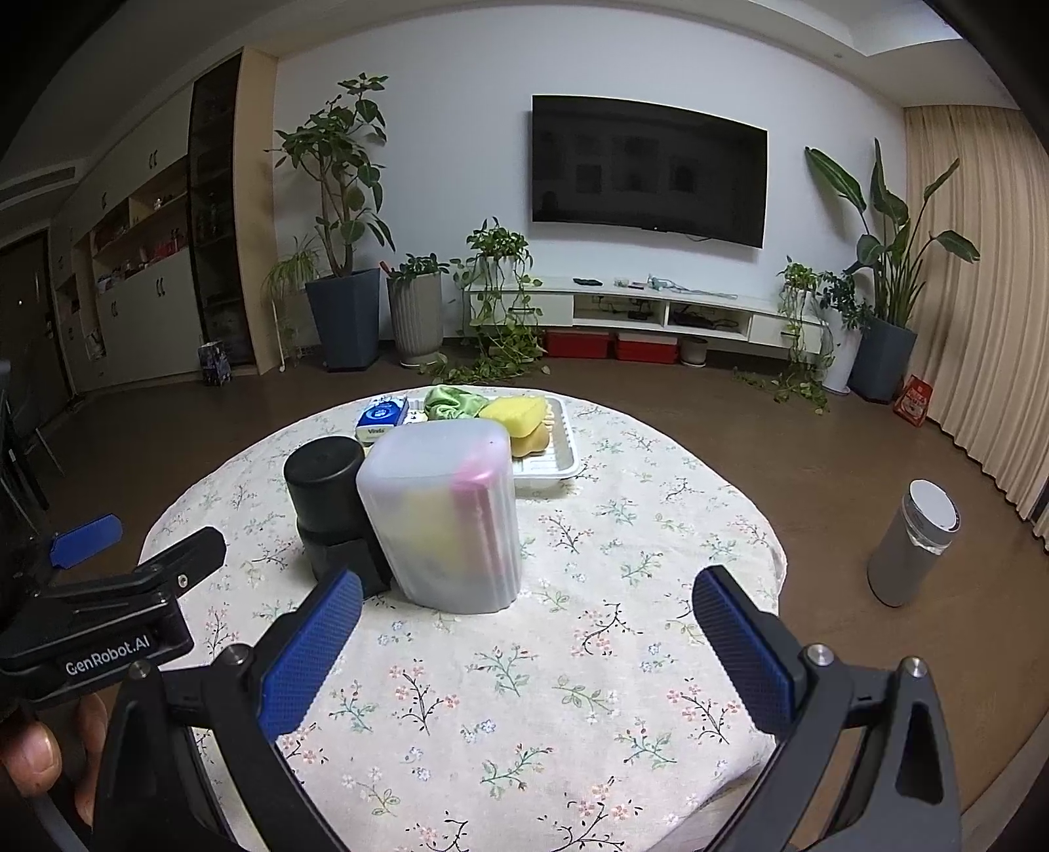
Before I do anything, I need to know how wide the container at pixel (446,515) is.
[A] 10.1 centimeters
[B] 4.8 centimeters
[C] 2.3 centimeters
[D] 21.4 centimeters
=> A
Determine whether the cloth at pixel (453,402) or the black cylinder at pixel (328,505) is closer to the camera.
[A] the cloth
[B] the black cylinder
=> B
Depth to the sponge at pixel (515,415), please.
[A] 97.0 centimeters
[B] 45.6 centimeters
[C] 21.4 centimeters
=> B
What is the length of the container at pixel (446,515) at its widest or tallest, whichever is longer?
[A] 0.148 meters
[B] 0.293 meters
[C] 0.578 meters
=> A
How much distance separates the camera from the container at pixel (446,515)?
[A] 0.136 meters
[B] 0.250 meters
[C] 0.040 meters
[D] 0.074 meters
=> B
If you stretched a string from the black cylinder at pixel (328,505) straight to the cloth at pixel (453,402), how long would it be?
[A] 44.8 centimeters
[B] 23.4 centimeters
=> B
